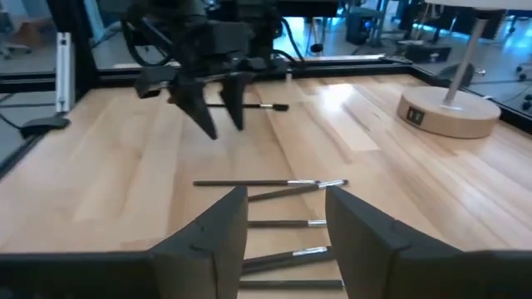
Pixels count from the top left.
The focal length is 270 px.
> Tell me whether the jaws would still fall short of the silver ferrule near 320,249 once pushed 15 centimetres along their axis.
no
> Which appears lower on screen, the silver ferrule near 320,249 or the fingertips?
The silver ferrule near 320,249 is lower in the camera image.
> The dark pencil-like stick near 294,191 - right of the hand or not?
yes
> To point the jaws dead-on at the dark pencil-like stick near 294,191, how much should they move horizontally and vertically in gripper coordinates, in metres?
Shift 0.023 metres to the right and 0.089 metres down.
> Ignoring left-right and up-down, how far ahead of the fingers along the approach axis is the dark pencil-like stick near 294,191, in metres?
0.166 metres more.
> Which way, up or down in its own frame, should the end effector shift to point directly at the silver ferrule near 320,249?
For pointing at the silver ferrule near 320,249, the required vertical shift in the tool frame is down.
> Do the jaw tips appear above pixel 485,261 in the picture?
Yes.
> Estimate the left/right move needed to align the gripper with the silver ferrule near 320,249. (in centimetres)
Maybe 3.9 centimetres to the right.
